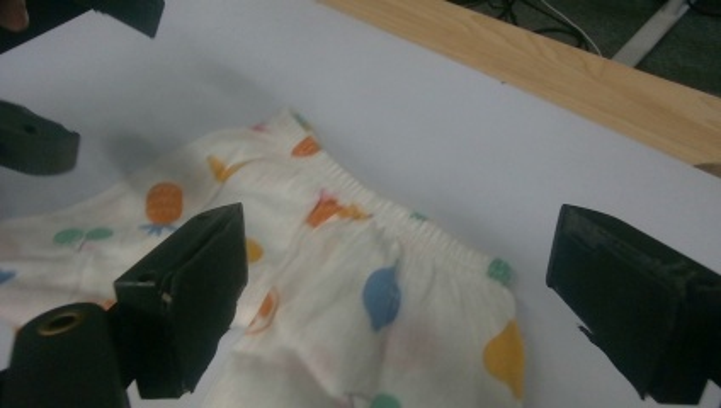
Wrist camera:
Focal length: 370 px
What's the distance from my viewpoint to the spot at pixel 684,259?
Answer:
~67 mm
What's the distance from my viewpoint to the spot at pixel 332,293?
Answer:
~179 mm
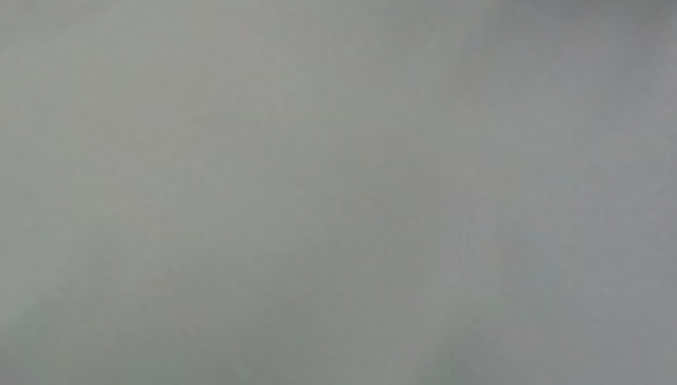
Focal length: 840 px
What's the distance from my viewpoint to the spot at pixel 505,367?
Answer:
~199 mm
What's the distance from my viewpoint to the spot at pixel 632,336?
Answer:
~208 mm
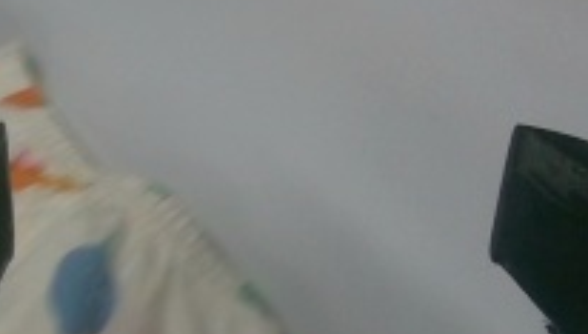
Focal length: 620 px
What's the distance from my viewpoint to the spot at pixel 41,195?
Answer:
~208 mm
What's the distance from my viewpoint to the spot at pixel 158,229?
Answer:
~207 mm
